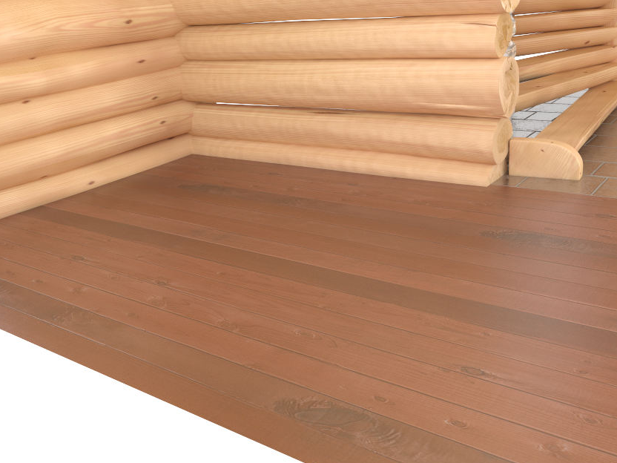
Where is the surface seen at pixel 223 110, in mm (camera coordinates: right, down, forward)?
(-798, -1133, 6235)

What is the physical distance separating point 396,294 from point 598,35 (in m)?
4.88

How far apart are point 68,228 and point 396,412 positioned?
3.17m

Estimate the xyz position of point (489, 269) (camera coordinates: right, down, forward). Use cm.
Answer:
(95, 20, 346)

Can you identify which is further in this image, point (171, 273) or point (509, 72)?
point (509, 72)

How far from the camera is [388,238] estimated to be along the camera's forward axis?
13.1 feet

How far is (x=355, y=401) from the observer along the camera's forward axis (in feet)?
8.18

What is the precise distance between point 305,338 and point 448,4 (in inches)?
107

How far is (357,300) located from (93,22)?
11.5 ft

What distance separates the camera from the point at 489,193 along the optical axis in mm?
4598

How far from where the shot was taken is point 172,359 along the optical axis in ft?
9.55

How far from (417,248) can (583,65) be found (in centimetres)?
400

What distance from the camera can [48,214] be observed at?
16.7 feet

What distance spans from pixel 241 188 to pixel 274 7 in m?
1.47

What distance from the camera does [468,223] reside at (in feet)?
13.4

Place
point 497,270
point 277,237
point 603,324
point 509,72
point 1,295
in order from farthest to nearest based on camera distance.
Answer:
point 509,72 > point 277,237 > point 1,295 > point 497,270 > point 603,324

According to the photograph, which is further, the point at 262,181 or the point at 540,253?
the point at 262,181

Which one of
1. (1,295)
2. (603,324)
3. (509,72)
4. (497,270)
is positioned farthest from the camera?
(509,72)

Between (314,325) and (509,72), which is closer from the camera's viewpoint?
(314,325)

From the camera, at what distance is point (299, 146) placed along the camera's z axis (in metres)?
5.77

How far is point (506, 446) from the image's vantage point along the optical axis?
218 cm

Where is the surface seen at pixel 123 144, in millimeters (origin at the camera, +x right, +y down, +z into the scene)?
(-1633, -768, 5853)

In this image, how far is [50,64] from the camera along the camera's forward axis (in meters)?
5.23
